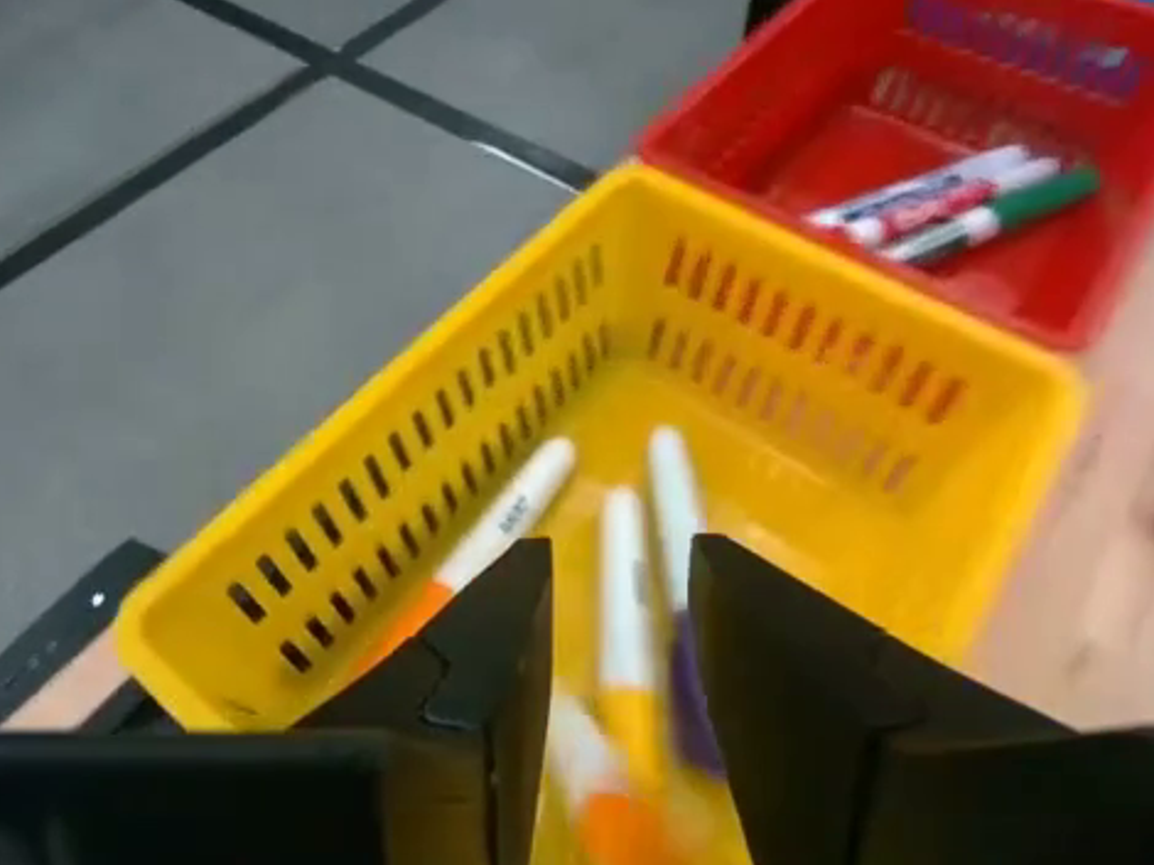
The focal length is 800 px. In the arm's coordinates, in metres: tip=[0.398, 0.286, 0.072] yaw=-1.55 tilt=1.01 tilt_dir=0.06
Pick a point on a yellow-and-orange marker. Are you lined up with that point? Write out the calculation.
Yellow-and-orange marker: at (610, 689)
Spot straight below the gripper: (629, 732)
Offset right in the picture ≈ -0.004 m
Offset up in the picture ≈ 0.009 m
Picture right, in the arm's axes = (cos(yaw), sin(yaw)) = (cos(-1.55), sin(-1.55)) = (0.021, -1.000)
Picture up, in the arm's axes = (-sin(yaw), cos(yaw)) = (1.000, 0.021)
Move = offset right × picture right + offset up × picture up = -0.004 × (0.021, -1.000) + 0.009 × (1.000, 0.021) = (0.009, 0.004) m
Target = tip + move = (0.398, 0.286) + (0.009, 0.004) = (0.407, 0.290) m
Length of the move = √(0.009² + 0.004²) = 0.010 m
Lined up (within 0.02 m)? 0.010 < 0.02, so yes
